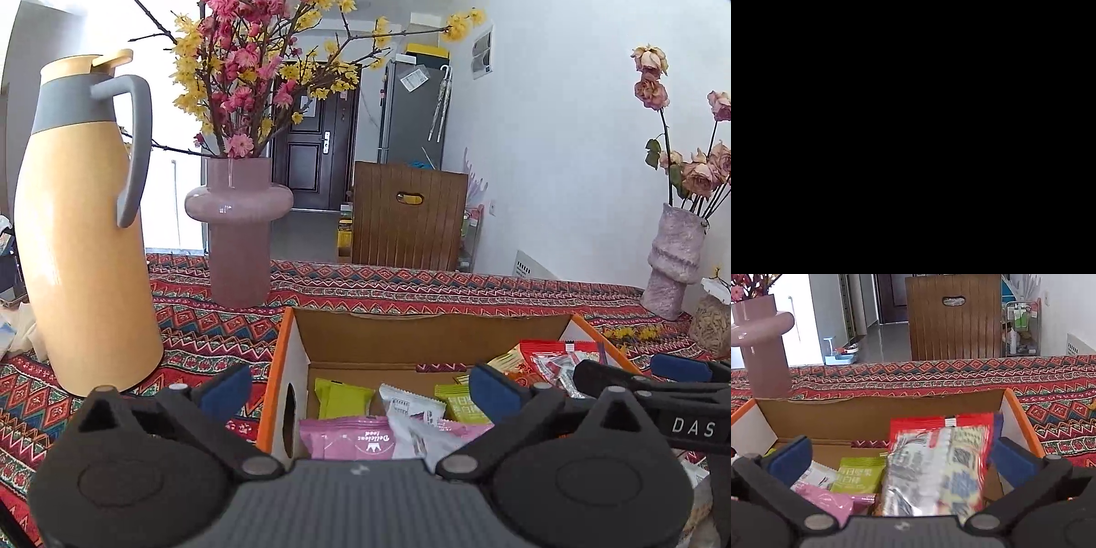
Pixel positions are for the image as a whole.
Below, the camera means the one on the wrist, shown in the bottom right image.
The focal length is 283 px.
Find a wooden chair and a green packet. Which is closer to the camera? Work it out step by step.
Wooden chair: at (954, 315), depth: about 110.4 cm
Green packet: at (861, 472), depth: about 26.5 cm
Comparison: 26.5 < 110.4
Closer: green packet
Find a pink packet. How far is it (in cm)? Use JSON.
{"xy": [831, 501], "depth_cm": 19.8}
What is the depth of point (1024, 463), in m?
0.097
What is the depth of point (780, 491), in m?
0.067
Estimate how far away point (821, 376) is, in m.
0.604
